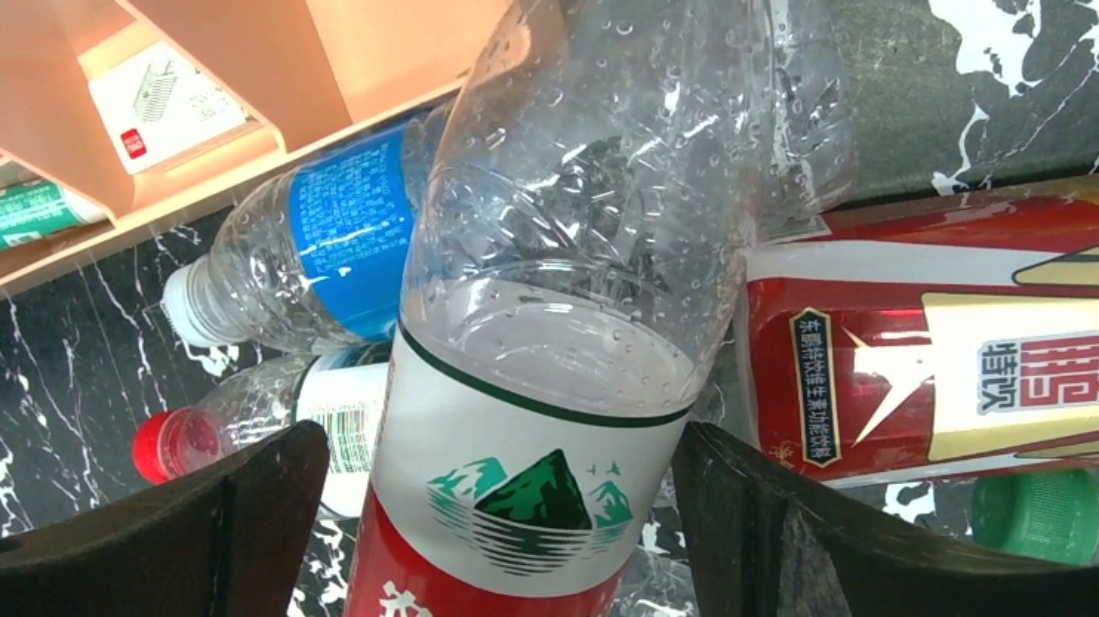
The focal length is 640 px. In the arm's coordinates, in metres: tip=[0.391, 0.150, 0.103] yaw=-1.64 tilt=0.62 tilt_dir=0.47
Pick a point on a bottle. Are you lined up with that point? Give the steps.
Bottle: pixel (325, 388)
Going straight down, the gripper lands at: (591, 328)
Gap right in the picture ≈ -0.073 m
Gap up in the picture ≈ -0.012 m
Picture right, in the arm's axes = (cos(yaw), sin(yaw)) = (cos(-1.64), sin(-1.64)) = (-0.069, -0.998)
Picture up, in the arm's axes = (-sin(yaw), cos(yaw)) = (0.998, -0.069)
Move = gap right · picture right + gap up · picture up = -0.073 · (-0.069, -0.998) + (-0.012) · (0.998, -0.069) = (-0.007, 0.074) m
Target = tip + move = (0.391, 0.150) + (-0.007, 0.074) = (0.384, 0.224) m
Distance to move = √((-0.007)² + 0.074²) = 0.074 m
Lined up (within 0.02 m)? 0.074 ≥ 0.02, so no
